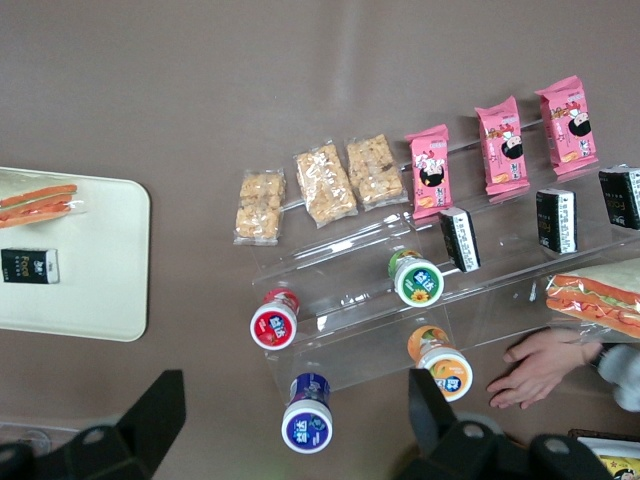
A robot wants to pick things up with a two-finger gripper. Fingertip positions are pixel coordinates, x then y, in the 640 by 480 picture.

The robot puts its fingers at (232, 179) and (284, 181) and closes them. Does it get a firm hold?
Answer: No

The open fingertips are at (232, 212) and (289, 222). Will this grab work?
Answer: Yes

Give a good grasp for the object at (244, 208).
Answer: [[233, 204], [290, 209]]

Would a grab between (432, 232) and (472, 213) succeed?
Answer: Yes

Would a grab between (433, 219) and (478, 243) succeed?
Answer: Yes

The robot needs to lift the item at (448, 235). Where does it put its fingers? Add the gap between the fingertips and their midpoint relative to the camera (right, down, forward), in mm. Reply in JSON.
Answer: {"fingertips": [[438, 249], [476, 232]], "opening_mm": 53, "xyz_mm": [171, 0, 494]}

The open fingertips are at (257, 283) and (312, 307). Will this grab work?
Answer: No

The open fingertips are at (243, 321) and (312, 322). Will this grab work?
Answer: Yes

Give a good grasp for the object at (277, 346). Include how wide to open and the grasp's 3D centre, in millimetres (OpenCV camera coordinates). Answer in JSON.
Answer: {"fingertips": [[248, 308], [304, 329]], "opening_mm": 75, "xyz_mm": [-60, 99, 486]}

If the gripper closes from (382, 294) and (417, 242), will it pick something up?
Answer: Yes

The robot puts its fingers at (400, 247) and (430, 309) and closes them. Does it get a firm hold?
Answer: Yes

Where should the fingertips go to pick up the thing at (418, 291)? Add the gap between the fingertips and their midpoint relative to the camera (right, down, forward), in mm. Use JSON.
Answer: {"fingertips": [[391, 297], [439, 259]], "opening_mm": 75, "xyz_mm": [113, 47, 478]}

